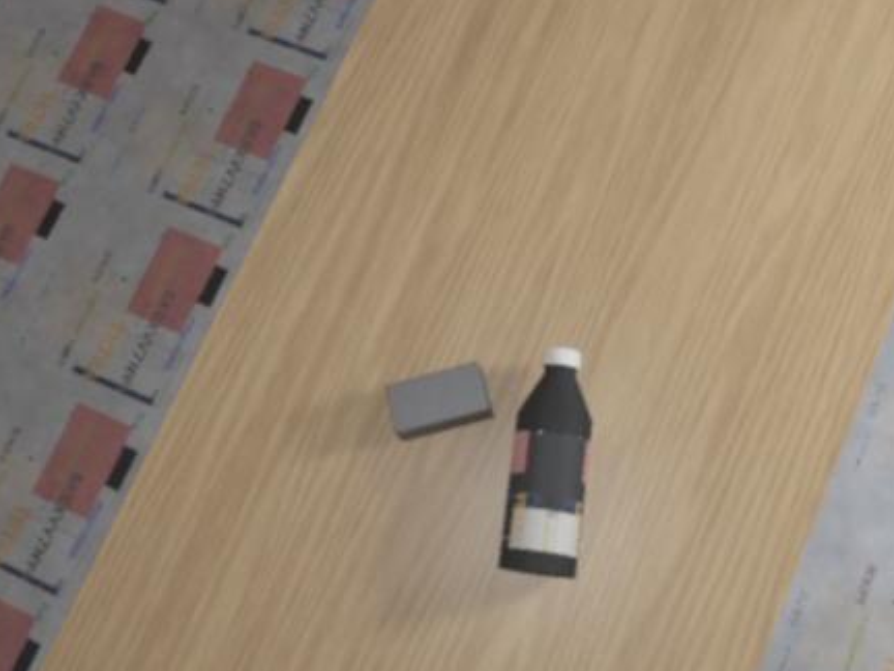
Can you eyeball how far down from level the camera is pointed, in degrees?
about 72 deg

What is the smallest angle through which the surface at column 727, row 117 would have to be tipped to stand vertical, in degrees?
about 90 deg

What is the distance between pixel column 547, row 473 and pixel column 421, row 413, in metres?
about 0.12 metres

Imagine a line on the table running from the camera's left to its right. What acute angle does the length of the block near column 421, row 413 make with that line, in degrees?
about 13 deg

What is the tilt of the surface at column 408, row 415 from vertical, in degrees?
about 90 deg

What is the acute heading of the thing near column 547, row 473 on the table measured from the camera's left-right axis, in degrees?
about 82 deg

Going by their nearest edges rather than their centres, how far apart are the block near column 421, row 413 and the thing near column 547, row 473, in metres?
about 0.02 metres

